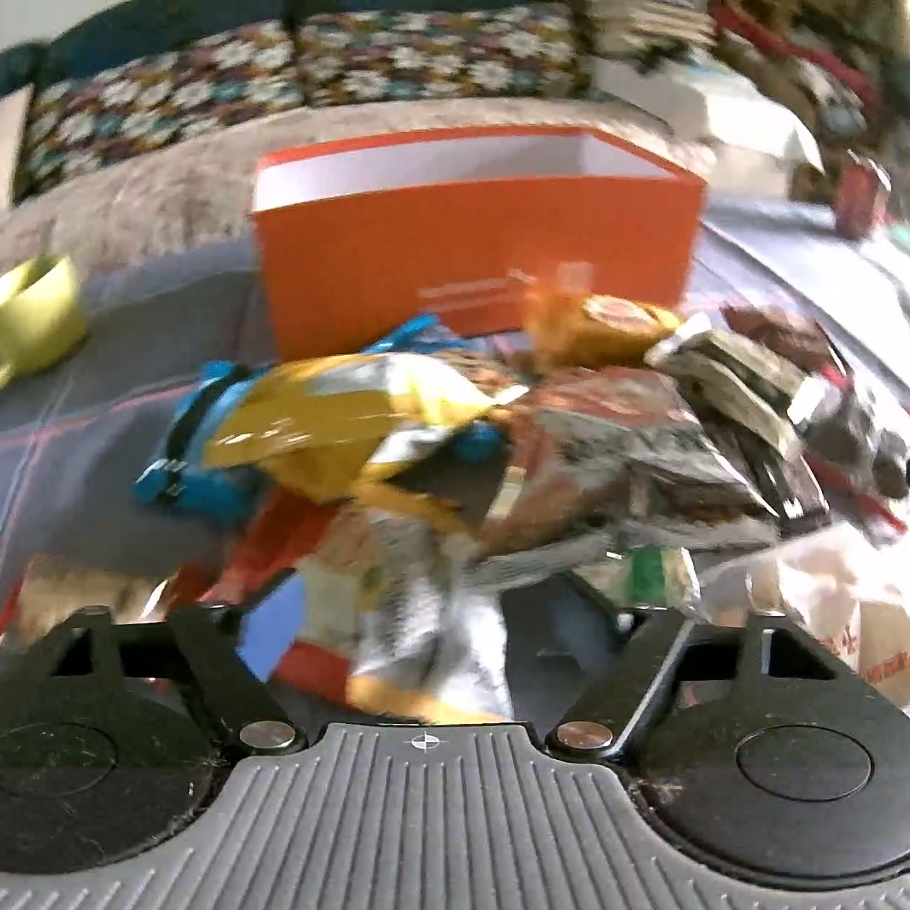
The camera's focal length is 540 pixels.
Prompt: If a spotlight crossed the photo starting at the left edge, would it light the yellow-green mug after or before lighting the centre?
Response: before

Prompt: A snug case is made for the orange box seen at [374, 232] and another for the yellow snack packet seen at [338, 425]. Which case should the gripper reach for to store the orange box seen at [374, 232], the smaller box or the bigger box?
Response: the bigger box

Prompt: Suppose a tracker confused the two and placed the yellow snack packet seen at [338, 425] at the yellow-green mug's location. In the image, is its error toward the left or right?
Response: left

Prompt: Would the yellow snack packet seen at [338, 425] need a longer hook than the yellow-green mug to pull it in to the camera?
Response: no

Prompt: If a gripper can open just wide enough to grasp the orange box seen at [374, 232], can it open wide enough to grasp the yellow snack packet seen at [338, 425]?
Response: yes

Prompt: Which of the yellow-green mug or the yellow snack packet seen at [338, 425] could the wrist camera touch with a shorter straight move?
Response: the yellow snack packet

